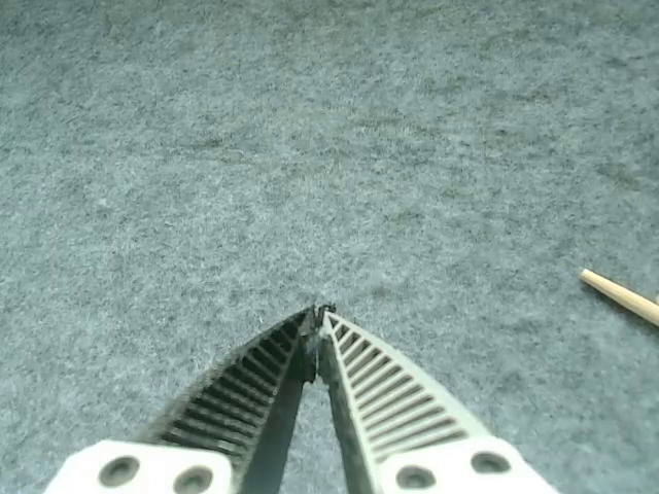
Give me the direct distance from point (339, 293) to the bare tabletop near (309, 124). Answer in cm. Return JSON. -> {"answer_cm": 8.1}
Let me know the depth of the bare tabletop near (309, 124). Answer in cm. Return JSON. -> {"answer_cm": 20.8}
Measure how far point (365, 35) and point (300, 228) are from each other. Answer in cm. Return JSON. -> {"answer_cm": 10.3}
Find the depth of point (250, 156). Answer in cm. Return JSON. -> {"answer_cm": 20.8}
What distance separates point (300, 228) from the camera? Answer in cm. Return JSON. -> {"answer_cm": 18.8}
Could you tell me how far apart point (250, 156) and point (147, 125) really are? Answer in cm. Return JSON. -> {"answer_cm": 6.0}
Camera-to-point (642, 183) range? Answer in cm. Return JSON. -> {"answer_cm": 16.6}
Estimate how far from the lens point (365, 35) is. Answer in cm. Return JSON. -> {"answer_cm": 22.1}
